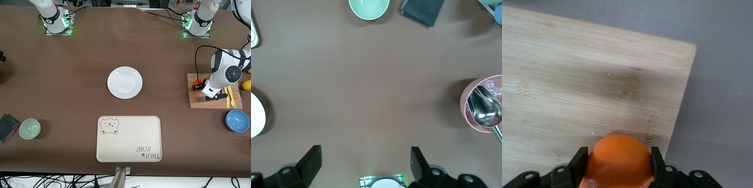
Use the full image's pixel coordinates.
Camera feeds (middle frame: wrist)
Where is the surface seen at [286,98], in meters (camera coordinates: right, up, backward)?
(-0.350, -0.015, -0.576)

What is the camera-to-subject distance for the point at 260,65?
21.37 inches

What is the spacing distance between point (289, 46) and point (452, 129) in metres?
0.683

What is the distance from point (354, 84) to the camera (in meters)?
0.559

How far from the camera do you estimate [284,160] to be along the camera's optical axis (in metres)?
0.654

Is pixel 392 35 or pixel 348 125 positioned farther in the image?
pixel 348 125

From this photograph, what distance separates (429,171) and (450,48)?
51.5cm

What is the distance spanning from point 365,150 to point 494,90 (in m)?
0.535

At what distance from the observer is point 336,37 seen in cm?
51.5

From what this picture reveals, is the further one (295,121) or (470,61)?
(295,121)

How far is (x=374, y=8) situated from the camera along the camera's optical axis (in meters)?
0.480

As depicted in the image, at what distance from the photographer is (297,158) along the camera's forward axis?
2.134 feet

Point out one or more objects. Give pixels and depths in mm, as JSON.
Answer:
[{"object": "green bowl", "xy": [368, 8], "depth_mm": 481}]

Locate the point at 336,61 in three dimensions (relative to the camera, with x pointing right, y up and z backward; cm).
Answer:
(-14.6, 11.6, -53.8)

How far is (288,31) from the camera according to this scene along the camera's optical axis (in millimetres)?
511

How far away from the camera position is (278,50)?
20.81 inches

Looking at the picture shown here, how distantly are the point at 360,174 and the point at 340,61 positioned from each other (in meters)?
0.500

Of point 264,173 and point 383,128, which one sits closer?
point 383,128
